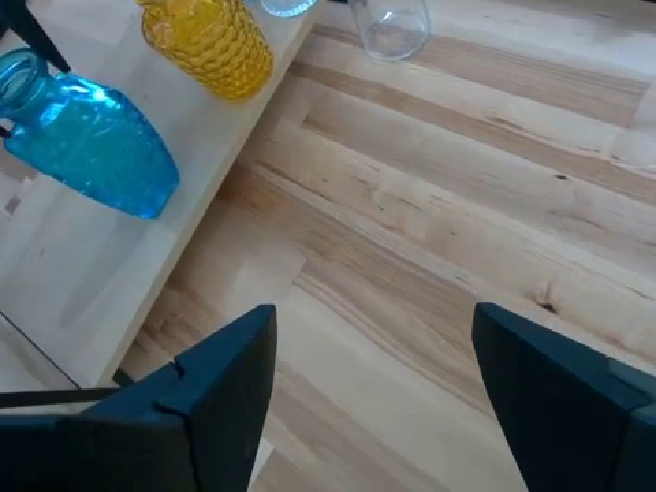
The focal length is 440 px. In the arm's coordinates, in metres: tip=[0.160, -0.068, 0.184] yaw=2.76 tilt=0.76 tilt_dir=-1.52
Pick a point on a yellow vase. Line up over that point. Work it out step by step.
Yellow vase: at (201, 32)
Spot straight below the gripper: (471, 365)
Error right in the image ≈ -0.140 m
Error up in the image ≈ 0.209 m
Image right, in the arm's axes = (cos(yaw), sin(yaw)) = (cos(2.76), sin(2.76)) = (-0.928, 0.372)
Image up, in the arm's axes = (-sin(yaw), cos(yaw)) = (-0.372, -0.928)
Move = error right × image right + error up × image up = -0.140 × (-0.928, 0.372) + 0.209 × (-0.372, -0.928) = (0.052, -0.246) m
Target = tip + move = (0.160, -0.068) + (0.052, -0.246) = (0.212, -0.314) m
Length of the move = √(0.052² + (-0.246)²) = 0.251 m
Lined up before the move (within 0.02 m)? 0.251 ≥ 0.02, so no
